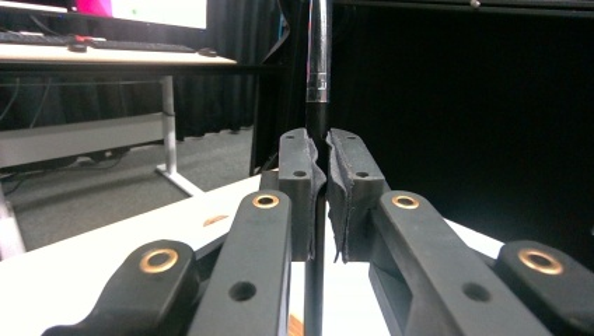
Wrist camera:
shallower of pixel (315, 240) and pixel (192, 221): pixel (315, 240)
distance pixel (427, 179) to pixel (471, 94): 31cm
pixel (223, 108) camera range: 247cm
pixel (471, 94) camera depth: 94cm
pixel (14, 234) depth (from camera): 120cm
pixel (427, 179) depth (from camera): 108cm
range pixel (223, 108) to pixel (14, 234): 156cm
